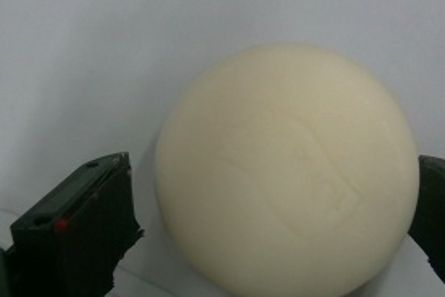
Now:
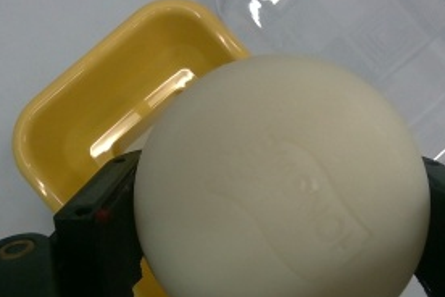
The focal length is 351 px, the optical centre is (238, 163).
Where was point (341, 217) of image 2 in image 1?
moved
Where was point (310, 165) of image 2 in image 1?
moved
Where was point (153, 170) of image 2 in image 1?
moved
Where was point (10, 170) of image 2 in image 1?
out of view
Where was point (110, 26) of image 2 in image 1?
out of view
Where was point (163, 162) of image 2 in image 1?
moved
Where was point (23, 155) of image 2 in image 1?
out of view
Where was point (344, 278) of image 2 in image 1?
moved
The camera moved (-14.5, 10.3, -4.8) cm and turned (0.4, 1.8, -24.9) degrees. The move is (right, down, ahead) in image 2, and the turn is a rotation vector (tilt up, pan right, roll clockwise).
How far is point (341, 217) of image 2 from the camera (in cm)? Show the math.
Same point in image 1: it moved, so can't triangulate
Depth by eye: about 7.0 cm
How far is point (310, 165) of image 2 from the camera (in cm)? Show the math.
Same point in image 1: it moved, so can't triangulate
Depth by eye: about 7.0 cm
